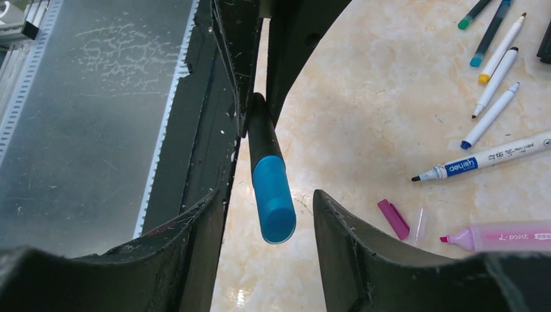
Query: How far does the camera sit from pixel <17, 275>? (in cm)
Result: Looks like 3.2 centimetres.
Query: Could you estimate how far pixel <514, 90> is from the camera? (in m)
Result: Its depth is about 0.276 metres.
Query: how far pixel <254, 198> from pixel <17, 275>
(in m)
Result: Best guess: 0.311 metres.
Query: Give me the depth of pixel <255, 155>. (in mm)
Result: It's about 140 millimetres away.
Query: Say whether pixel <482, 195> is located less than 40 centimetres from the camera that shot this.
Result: yes
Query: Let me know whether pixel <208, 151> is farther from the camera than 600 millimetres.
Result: no
